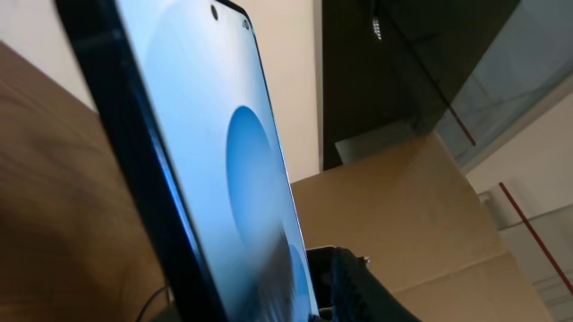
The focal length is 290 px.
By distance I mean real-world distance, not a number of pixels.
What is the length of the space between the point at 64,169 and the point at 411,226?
85.3cm

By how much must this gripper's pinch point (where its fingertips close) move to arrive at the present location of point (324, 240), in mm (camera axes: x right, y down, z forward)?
(111, 211, 808)

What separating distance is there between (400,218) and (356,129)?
307 millimetres

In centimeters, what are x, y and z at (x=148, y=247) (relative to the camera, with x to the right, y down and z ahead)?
(-22.9, 14.0, 47.1)

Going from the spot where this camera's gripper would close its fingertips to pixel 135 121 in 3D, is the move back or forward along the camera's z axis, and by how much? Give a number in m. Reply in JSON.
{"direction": "back", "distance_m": 0.057}

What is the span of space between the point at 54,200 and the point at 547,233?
12.627 ft

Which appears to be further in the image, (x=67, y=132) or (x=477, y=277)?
(x=477, y=277)

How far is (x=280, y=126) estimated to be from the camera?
0.664 m

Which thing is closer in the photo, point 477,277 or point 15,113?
point 15,113

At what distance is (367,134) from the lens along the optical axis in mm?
993

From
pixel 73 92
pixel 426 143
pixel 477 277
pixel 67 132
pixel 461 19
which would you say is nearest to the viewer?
pixel 67 132

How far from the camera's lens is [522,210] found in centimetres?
284.7

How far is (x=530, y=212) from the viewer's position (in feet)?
9.254

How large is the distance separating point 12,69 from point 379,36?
53.6 centimetres

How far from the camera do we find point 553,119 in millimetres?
1795

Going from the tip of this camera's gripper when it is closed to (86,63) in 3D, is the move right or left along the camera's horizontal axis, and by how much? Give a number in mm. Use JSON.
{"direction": "left", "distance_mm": 24}

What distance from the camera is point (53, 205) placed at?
0.308 metres

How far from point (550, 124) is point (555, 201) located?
4.009 ft

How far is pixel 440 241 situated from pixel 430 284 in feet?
0.415

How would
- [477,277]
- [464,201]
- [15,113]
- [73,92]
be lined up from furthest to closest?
[464,201] → [477,277] → [73,92] → [15,113]

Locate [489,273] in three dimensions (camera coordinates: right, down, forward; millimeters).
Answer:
(558, 312, 802)

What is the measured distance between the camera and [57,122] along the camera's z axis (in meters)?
0.353

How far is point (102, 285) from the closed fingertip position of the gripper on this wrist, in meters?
0.349

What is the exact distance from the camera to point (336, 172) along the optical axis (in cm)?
97.5

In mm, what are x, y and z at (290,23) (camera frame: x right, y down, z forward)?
(2, -203, 426)

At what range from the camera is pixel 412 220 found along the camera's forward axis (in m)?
0.882

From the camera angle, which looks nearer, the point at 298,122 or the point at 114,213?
the point at 114,213
